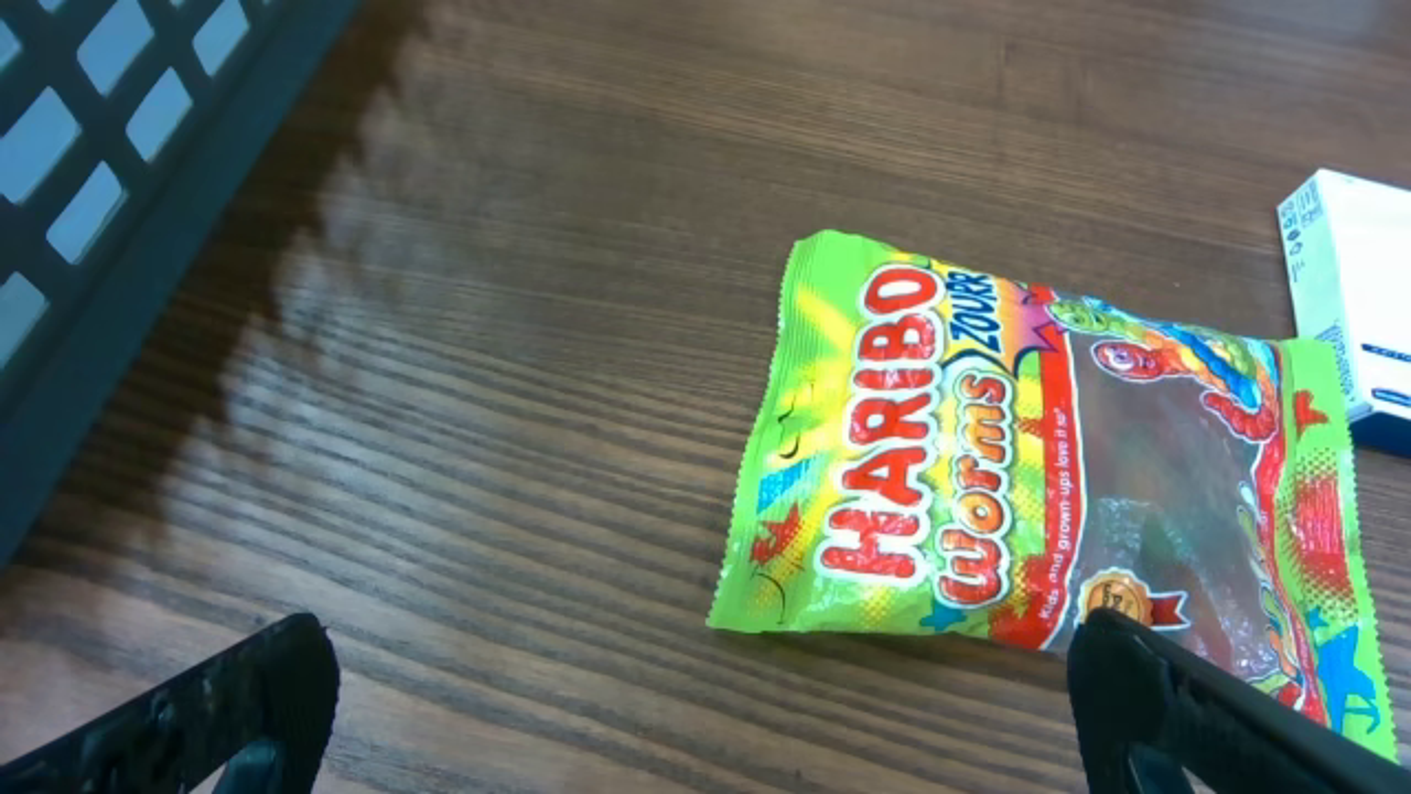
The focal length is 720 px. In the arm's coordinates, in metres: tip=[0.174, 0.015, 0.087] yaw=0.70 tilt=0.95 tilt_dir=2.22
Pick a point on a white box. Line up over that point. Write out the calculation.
White box: at (1345, 217)
Spot straight below the gripper: (670, 712)
Error right in the image ≈ 0.238 m
Error up in the image ≈ 0.167 m
Image right, in the arm's axes = (cos(yaw), sin(yaw)) = (cos(0.70), sin(0.70)) = (0.765, 0.644)
Image up, in the arm's axes = (-sin(yaw), cos(yaw)) = (-0.644, 0.765)
Move = error right · image right + error up · image up = 0.238 · (0.765, 0.644) + 0.167 · (-0.644, 0.765) = (0.075, 0.281) m
Target = tip + move = (0.174, 0.015) + (0.075, 0.281) = (0.249, 0.296) m
Length of the move = √(0.075² + 0.281²) = 0.291 m
Lined up before moving (within 0.02 m)? 0.291 ≥ 0.02, so no
